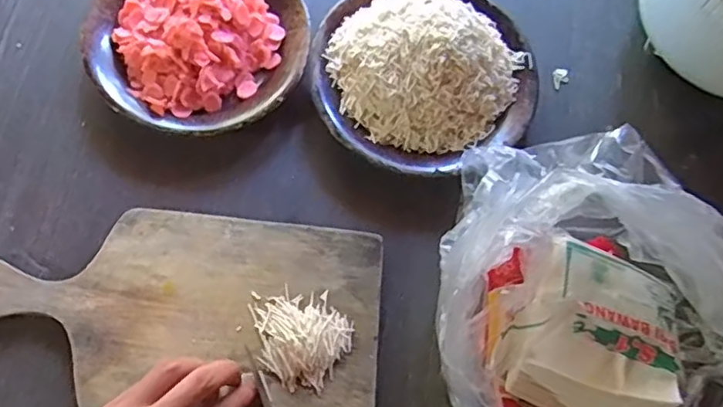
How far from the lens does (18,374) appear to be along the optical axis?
16.67 inches

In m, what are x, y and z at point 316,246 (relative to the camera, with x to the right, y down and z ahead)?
(-0.035, 0.034, 0.463)

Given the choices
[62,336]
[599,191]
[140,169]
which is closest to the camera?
[599,191]

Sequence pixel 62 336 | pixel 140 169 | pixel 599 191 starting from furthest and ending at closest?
pixel 140 169 > pixel 62 336 > pixel 599 191

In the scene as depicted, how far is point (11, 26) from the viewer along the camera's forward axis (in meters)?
0.521

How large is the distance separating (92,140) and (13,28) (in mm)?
138

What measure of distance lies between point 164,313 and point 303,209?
138mm

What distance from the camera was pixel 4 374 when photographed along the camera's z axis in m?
0.423

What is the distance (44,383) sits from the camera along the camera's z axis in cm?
42.1

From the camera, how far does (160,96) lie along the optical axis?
48.5cm

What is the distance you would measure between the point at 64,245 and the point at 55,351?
0.270 ft

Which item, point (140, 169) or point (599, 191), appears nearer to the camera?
point (599, 191)

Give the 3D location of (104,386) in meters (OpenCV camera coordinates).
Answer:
(-0.184, 0.131, 0.412)

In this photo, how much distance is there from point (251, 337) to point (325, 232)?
98 millimetres

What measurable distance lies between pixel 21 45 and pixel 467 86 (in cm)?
38.9

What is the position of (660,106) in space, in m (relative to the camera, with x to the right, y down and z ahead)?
(0.265, -0.086, 0.560)

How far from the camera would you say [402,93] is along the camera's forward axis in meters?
0.484

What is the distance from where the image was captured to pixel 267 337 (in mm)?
437

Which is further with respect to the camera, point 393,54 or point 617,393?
point 393,54

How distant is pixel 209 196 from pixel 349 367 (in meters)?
0.180

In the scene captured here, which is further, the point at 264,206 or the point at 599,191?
the point at 264,206

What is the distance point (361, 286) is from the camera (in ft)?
1.504

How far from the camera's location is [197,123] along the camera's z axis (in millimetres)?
482
